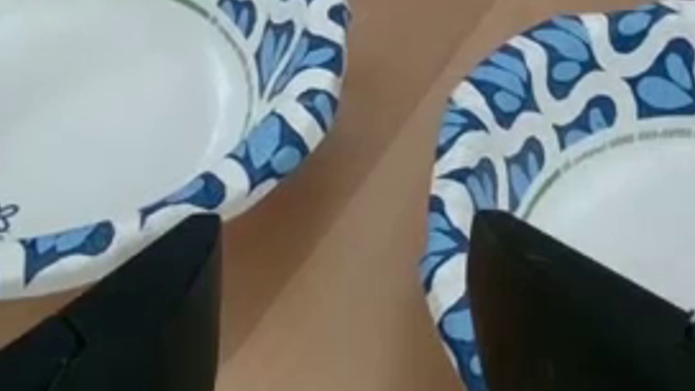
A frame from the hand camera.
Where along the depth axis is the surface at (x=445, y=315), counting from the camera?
Depth: 17 cm.
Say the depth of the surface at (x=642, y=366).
About 7 cm from the camera.
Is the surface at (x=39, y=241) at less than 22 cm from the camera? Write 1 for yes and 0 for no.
1
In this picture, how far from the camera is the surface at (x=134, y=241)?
Its depth is about 18 cm.
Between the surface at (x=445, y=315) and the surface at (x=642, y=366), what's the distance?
Roughly 10 cm.
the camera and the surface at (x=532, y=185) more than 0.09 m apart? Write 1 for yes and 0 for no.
1
